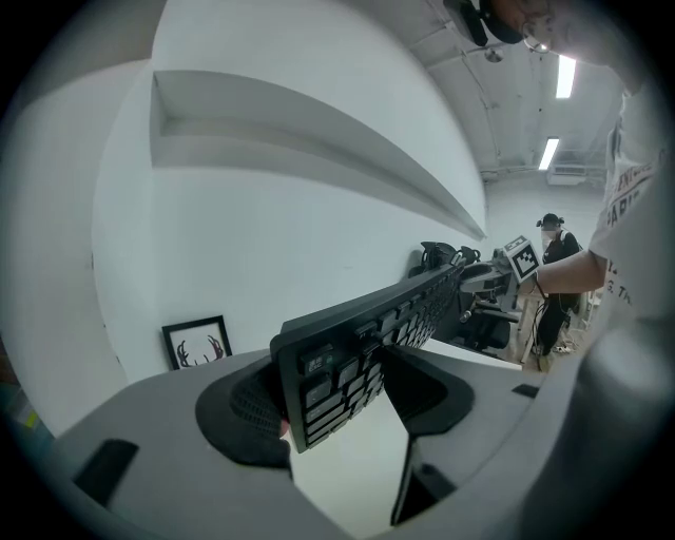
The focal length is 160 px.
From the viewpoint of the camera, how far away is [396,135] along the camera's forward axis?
1.478 ft

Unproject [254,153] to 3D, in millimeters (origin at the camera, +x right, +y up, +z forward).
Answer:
(-229, 316, 347)

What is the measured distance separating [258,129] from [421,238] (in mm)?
996

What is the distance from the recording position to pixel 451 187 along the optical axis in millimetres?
881

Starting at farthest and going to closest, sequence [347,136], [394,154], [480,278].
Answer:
1. [394,154]
2. [347,136]
3. [480,278]

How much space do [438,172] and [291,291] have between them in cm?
93.8

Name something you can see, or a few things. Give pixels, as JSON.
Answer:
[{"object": "keyboard", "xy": [364, 344]}]

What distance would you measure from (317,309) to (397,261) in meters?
0.48

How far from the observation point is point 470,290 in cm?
28.3

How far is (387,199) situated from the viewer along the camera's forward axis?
0.71m

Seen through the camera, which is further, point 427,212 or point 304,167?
point 427,212

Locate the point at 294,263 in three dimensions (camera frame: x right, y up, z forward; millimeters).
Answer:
(-129, 18, 454)

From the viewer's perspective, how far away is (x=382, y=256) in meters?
0.70

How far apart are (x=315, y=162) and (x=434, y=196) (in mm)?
927

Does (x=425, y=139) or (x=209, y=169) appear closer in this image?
(x=209, y=169)

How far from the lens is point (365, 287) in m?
0.65

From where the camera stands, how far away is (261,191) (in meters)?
0.38

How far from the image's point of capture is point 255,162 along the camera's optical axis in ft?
1.16
